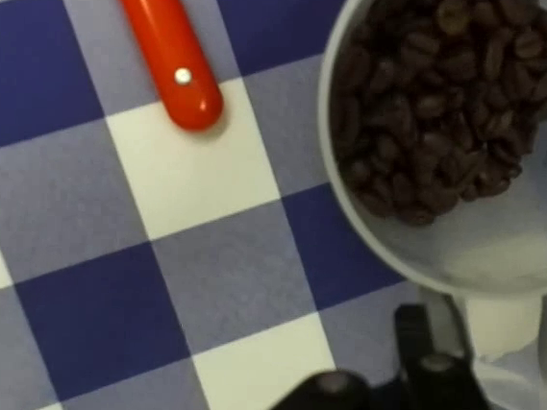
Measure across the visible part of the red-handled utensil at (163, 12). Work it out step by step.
True size: about 1.7 cm
Edge pixels: (130, 27), (182, 5)
Size in the image = sqrt((182 - 130)^2 + (27 - 5)^2) = 56 px
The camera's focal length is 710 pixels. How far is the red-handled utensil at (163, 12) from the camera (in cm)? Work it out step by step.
Distance from the camera = focal length * true size / size in the image = 710 * 1.7 / 56 = 21.6 cm
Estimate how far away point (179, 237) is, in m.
0.232
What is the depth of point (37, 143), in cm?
22.0
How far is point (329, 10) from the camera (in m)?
0.233
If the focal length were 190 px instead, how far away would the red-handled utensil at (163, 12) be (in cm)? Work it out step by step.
Distance from the camera = focal length * true size / size in the image = 190 * 1.7 / 56 = 5.8 cm
